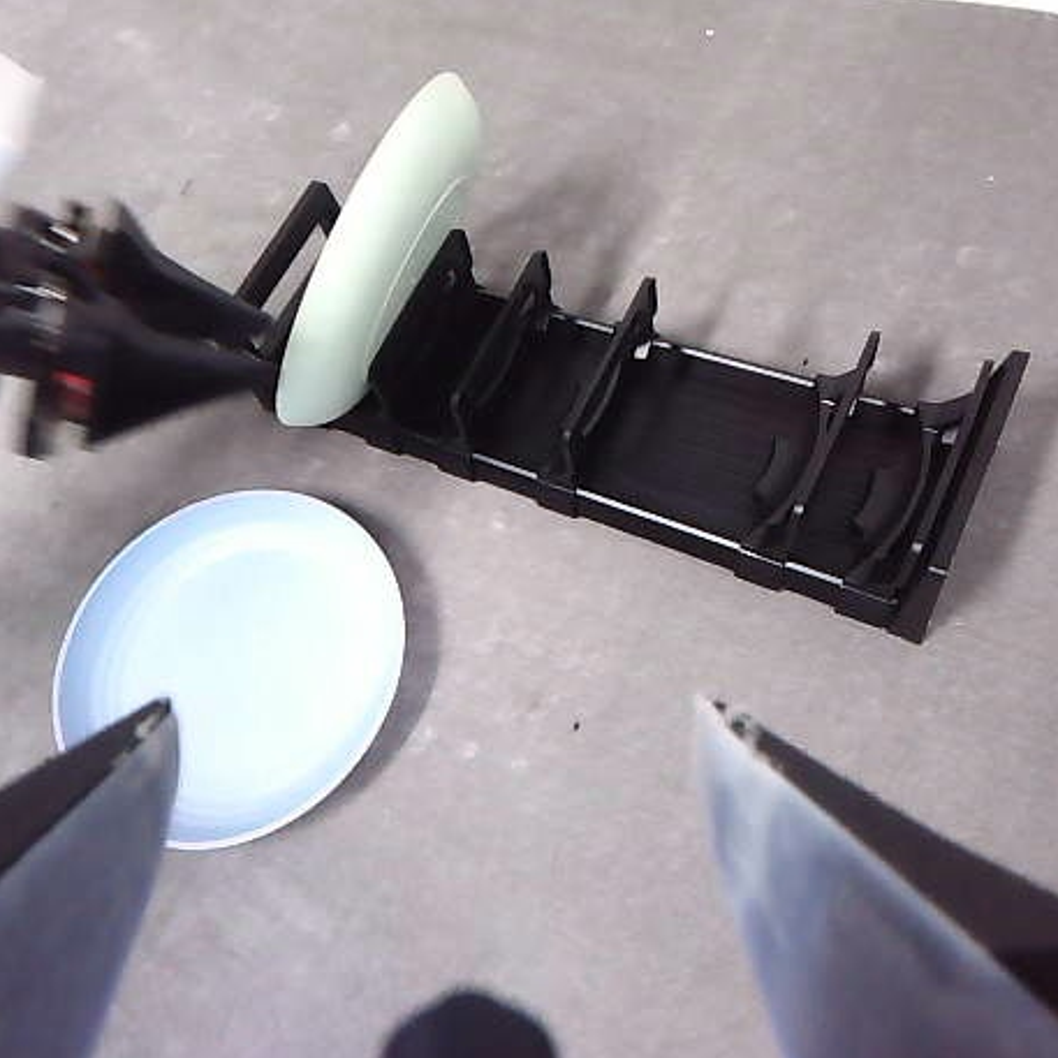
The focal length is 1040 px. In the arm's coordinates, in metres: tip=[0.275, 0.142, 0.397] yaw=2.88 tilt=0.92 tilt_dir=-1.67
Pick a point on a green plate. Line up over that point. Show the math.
Green plate: pixel (380, 237)
Spot straight below the gripper: (635, 1022)
Gap right in the image: about -0.076 m
Gap up in the image: about 0.299 m
Image right, in the arm's axes = (cos(yaw), sin(yaw)) = (cos(2.88), sin(2.88)) = (-0.966, 0.259)
Image up, in the arm's axes = (-sin(yaw), cos(yaw)) = (-0.259, -0.966)
Move = gap right * image right + gap up * image up = -0.076 * (-0.966, 0.259) + 0.299 * (-0.259, -0.966) = (-0.004, -0.309) m
Goal = tip + move = (0.275, 0.142) + (-0.004, -0.309) = (0.271, -0.167) m
Distance to move = sqrt((-0.004)^2 + (-0.309)^2) = 0.309 m
Lined up before moving (within 0.02 m)? 0.309 >= 0.02, so no
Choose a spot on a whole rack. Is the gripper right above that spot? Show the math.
Whole rack: pixel (693, 468)
Spot straight below the gripper: (635, 1022)
Gap right in the image: about 0.054 m
Gap up in the image: about 0.266 m
Image right, in the arm's axes = (cos(yaw), sin(yaw)) = (cos(2.88), sin(2.88)) = (-0.966, 0.259)
Image up, in the arm's axes = (-sin(yaw), cos(yaw)) = (-0.259, -0.966)
Move = gap right * image right + gap up * image up = 0.054 * (-0.966, 0.259) + 0.266 * (-0.259, -0.966) = (-0.121, -0.243) m
Goal = tip + move = (0.275, 0.142) + (-0.121, -0.243) = (0.154, -0.101) m
Distance to move = sqrt((-0.121)^2 + (-0.243)^2) = 0.271 m
Lined up (within 0.02 m)? 0.271 >= 0.02, so no
